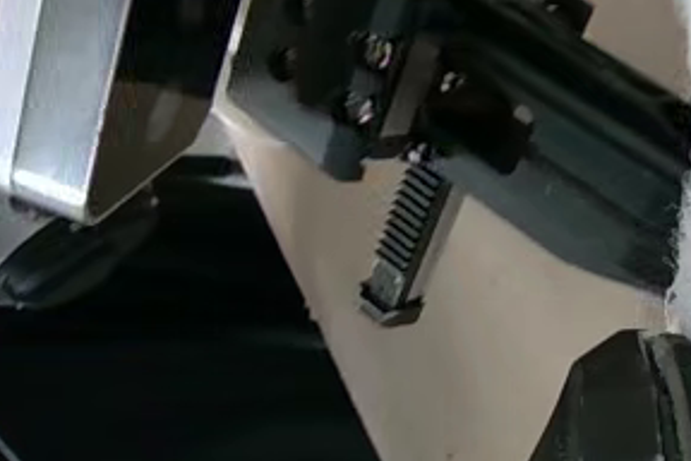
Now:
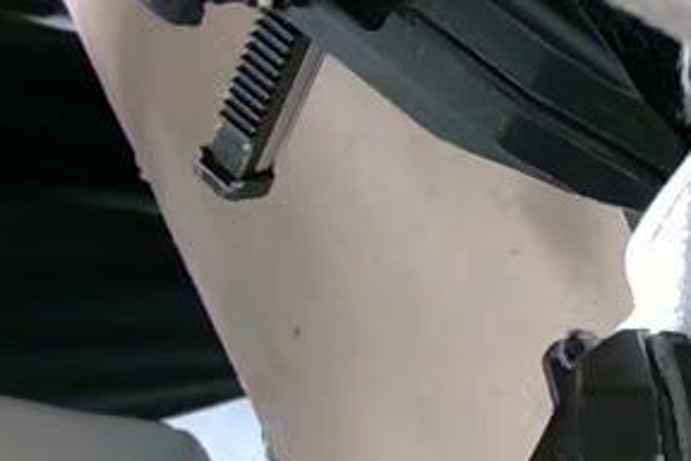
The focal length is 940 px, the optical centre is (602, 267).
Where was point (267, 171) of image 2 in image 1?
[417, 300]
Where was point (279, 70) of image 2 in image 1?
[426, 211]
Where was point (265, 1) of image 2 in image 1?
[414, 155]
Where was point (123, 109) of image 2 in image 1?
[295, 259]
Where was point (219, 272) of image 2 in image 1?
[380, 403]
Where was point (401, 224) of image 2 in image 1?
[541, 348]
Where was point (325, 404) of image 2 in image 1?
out of view
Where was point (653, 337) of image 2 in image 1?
on the gripper
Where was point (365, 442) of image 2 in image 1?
out of view
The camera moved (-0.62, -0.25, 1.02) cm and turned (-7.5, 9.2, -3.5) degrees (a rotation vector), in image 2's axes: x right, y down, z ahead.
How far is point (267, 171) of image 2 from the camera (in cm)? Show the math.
In image 1: (417, 300)
Lens distortion: small
With the camera's turn undone = (417, 300) rotated by (7.5, -9.2, 3.5) degrees = (254, 158)
Shift in x = 254 - 267 = -13 px
Pixels from centre = 254 - 602 = -348 px
Depth = (focal length * move right - pixels from centre * move ahead) / shift = (940 * (-0.62) - (-348) * 1.02) / (-13) = (-582.8 - (-354.96)) / (-13) = -227.84 / (-13) = 17.5 cm
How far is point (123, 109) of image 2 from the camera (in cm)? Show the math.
In image 1: (295, 259)
Lens distortion: small
With the camera's turn undone = (295, 259) rotated by (7.5, -9.2, 3.5) degrees = (117, 105)
Shift in x = 117 - 123 = -6 px, too small to triangulate
Estimated depth ~ 33.4 cm
